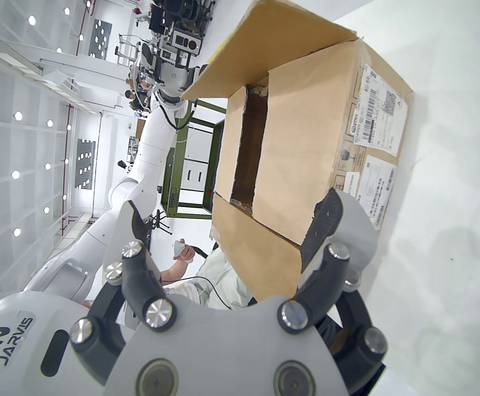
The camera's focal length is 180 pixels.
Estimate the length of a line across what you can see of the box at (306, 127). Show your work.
Physical span ≈ 40.9 cm
Edge pixels: (219, 243), (368, 46)
Span in the image = sqrt((368 - 219)^2 + (243 - 46)^2) = 247 px
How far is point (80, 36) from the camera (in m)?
4.71
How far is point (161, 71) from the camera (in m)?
0.35
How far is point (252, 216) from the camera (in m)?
0.32
